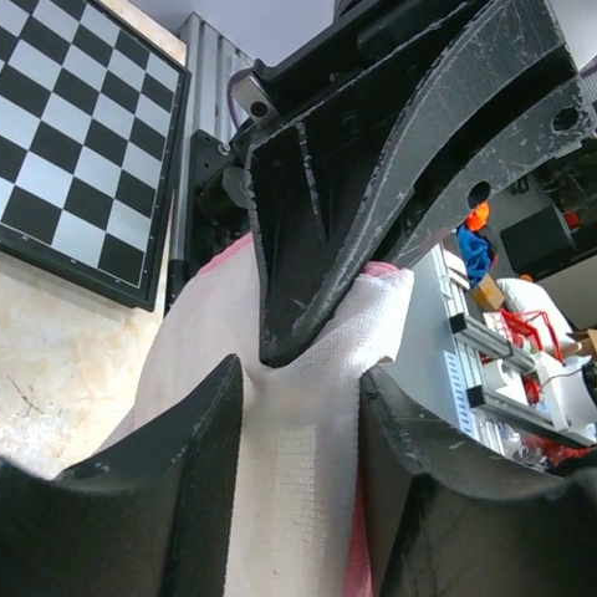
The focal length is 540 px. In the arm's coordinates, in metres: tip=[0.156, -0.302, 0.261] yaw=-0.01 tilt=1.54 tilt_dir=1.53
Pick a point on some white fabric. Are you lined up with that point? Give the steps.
White fabric: at (295, 485)
Where the gripper would land if it went straight down: (298, 368)
Offset right in the image ≈ 0.000 m
Offset up in the image ≈ -0.032 m
Image right, in the arm's axes = (cos(yaw), sin(yaw)) = (cos(-0.01), sin(-0.01)) = (1.000, -0.010)
Image up, in the arm's axes = (-sin(yaw), cos(yaw)) = (0.010, 1.000)
Move = offset right · image right + offset up · image up = 0.000 · (1.000, -0.010) + (-0.032) · (0.010, 1.000) = (0.000, -0.032) m
New position = tip + move = (0.156, -0.302) + (0.000, -0.032) = (0.156, -0.334) m
Distance to move = √(0.000² + (-0.032)²) = 0.032 m
Lined up (within 0.02 m)? 0.032 ≥ 0.02, so no
